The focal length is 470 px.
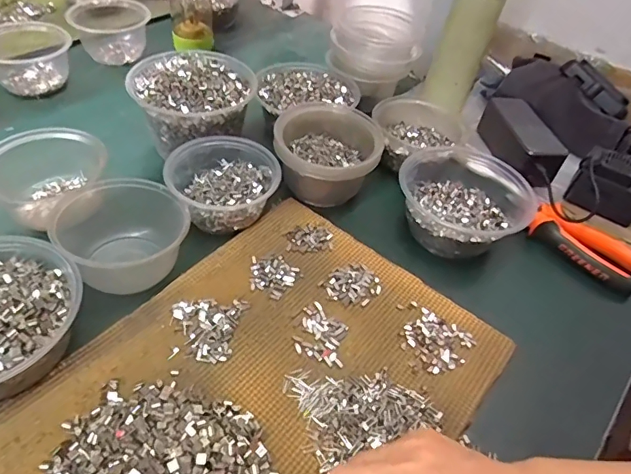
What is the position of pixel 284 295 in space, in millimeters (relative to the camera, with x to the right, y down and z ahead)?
(-28, 54, 428)

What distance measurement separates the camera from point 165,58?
21.86 inches

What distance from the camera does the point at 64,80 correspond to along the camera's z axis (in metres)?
0.630

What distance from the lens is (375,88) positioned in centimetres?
65.9

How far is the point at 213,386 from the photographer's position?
0.360 meters

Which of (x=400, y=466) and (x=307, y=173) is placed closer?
(x=400, y=466)

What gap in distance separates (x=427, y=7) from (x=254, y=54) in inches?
11.21

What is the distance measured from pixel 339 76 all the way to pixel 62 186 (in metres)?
0.368

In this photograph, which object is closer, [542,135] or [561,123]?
[542,135]

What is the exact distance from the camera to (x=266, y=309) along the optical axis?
0.416 metres

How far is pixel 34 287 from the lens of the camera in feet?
1.156

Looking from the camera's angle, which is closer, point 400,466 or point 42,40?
point 400,466

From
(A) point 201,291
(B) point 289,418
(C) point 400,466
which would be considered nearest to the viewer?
(C) point 400,466

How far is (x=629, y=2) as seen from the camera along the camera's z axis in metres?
0.624

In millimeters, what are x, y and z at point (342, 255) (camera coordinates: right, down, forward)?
(27, 18, 470)

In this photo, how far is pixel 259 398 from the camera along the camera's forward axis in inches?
14.11

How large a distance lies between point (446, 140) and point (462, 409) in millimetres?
342

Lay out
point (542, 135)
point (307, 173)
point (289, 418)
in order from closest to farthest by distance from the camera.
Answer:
1. point (289, 418)
2. point (307, 173)
3. point (542, 135)

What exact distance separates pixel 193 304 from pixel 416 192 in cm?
27.6

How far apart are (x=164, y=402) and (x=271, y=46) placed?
0.639 meters

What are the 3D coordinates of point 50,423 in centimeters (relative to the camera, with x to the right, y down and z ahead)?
(-19.1, 13.4, 32.9)

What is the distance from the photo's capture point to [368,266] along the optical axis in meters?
0.460

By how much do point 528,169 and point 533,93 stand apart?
161mm
